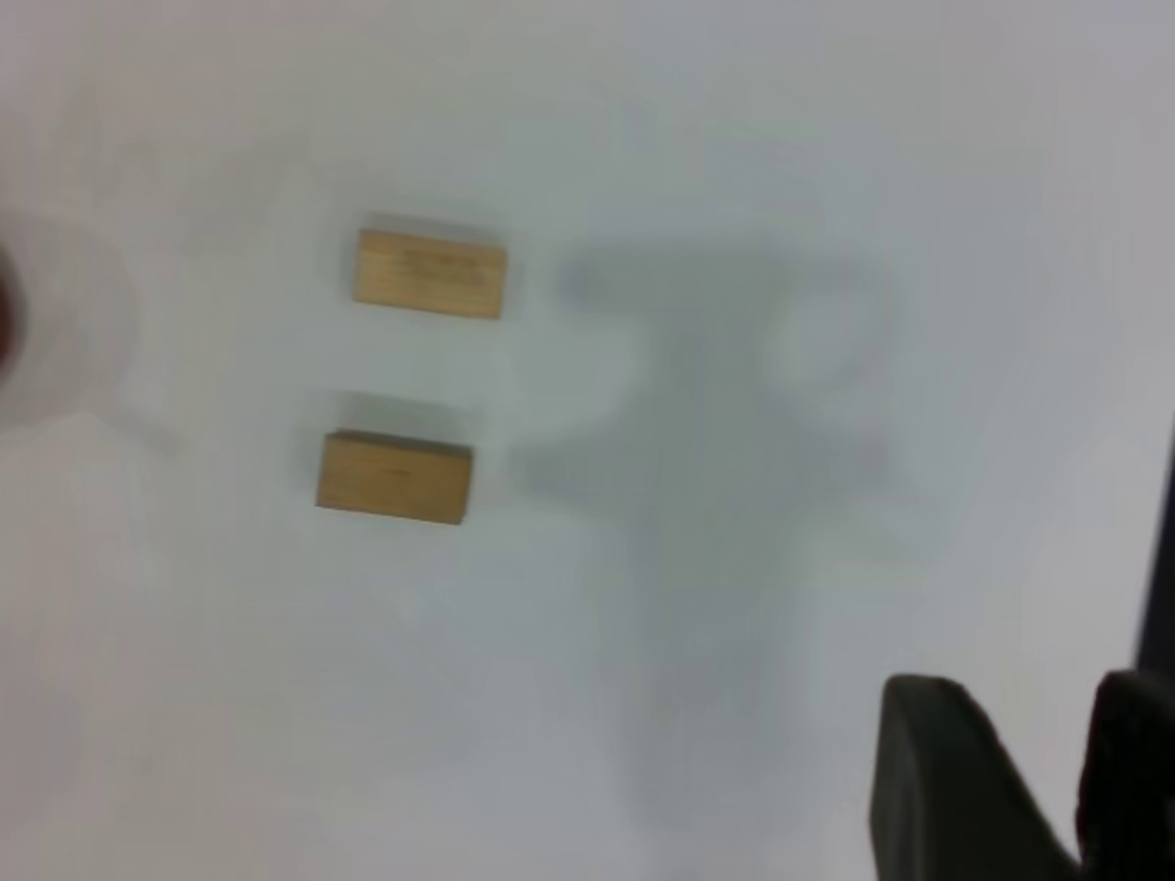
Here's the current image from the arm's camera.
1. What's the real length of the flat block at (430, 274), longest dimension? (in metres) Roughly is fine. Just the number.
0.06
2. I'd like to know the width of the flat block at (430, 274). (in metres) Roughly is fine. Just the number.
0.03
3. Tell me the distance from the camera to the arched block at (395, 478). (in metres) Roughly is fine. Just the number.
0.47
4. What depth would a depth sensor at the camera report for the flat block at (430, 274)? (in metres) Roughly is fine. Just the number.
0.48
